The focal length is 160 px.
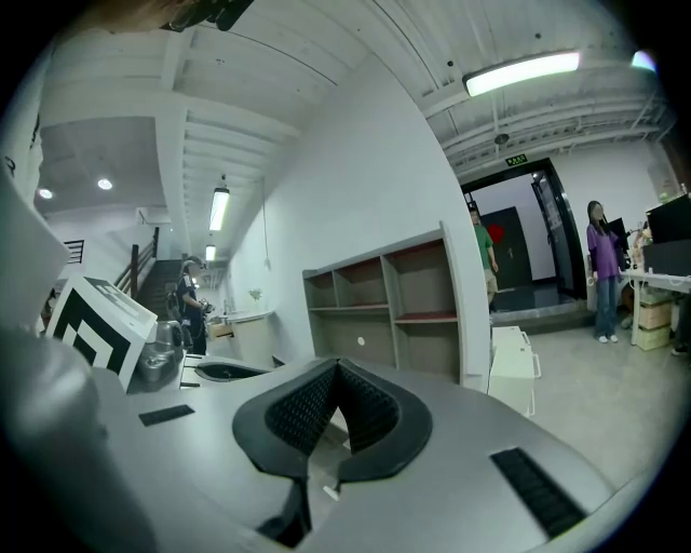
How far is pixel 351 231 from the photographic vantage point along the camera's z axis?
86.7 centimetres

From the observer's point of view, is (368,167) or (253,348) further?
(253,348)

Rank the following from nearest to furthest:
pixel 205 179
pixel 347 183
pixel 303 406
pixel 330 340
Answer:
pixel 303 406 < pixel 347 183 < pixel 330 340 < pixel 205 179

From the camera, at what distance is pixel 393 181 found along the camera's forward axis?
2.212 ft

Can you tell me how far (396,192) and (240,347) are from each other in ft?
5.20

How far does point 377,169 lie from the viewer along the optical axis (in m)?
0.72

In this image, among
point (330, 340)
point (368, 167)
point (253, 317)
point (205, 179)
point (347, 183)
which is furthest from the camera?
point (205, 179)

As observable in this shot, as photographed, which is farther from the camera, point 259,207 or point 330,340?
point 259,207

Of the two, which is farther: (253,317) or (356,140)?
(253,317)

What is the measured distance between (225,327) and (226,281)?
274.9cm

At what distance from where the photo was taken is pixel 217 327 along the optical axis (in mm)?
1622

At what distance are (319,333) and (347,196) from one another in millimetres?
865

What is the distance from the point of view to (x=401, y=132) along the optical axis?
61.1cm

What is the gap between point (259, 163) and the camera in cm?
162.9

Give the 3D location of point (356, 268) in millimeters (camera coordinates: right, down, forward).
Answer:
(67, -57, 842)

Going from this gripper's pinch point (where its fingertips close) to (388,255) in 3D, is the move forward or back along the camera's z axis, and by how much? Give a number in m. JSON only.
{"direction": "forward", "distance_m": 0.530}

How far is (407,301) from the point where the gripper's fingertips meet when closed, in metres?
0.62

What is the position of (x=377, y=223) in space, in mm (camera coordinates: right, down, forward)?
(160, -270, 751)

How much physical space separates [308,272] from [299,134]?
134.2 centimetres

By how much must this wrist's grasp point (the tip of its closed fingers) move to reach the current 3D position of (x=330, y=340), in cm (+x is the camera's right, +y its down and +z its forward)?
(-7.9, 35.5, 94.0)

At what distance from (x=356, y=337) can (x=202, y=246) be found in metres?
4.39

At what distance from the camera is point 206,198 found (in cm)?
186.2

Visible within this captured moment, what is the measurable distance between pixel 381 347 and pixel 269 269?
1.46m

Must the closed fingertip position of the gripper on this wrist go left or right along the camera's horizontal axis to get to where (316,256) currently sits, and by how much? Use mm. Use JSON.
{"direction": "left", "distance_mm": 177}

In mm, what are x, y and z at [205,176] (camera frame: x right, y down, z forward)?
(-1738, -1295, 1490)

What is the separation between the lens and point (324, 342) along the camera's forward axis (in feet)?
3.42

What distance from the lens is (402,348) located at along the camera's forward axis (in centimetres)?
61.8
